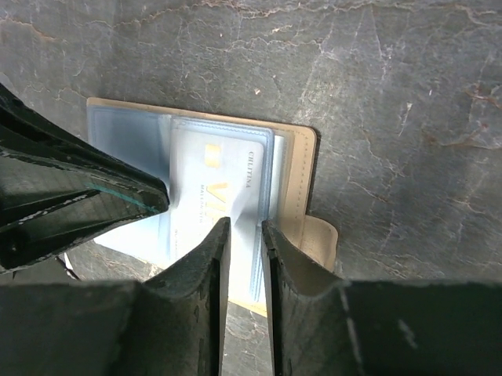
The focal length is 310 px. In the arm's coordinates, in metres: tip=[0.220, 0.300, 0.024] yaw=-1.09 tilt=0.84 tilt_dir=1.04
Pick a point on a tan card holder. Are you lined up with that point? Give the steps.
Tan card holder: pixel (309, 233)
Spot straight below the gripper: (252, 221)
Offset right in the image ≈ 0.029 m
Offset up in the image ≈ -0.003 m
Image right, in the arm's axes = (cos(yaw), sin(yaw)) = (cos(-1.09), sin(-1.09)) = (0.462, -0.887)
Image up, in the arm's axes = (-sin(yaw), cos(yaw)) = (0.887, 0.462)
Move = offset right × image right + offset up × image up = 0.029 × (0.462, -0.887) + (-0.003) × (0.887, 0.462) = (0.011, -0.027) m
Target = tip + move = (0.220, 0.300) + (0.011, -0.027) = (0.231, 0.273) m
Distance to move = √(0.011² + (-0.027)²) = 0.029 m
Lined up (within 0.02 m)? 0.029 ≥ 0.02, so no
